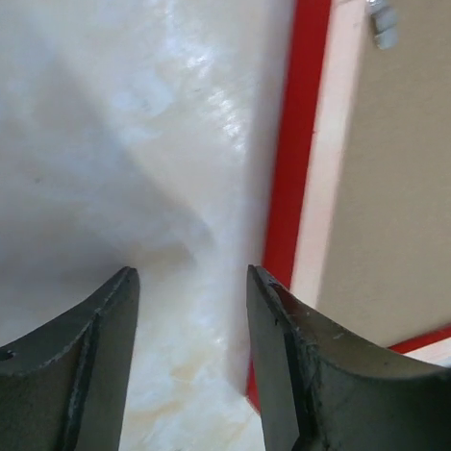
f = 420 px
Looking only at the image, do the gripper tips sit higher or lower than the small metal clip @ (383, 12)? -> In the image, the gripper tips appear lower than the small metal clip @ (383, 12).
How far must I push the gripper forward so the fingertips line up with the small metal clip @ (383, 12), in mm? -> The small metal clip @ (383, 12): 76 mm.
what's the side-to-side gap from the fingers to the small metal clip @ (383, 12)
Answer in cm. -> That's 7 cm to the right.
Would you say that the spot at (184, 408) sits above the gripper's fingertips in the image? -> No.
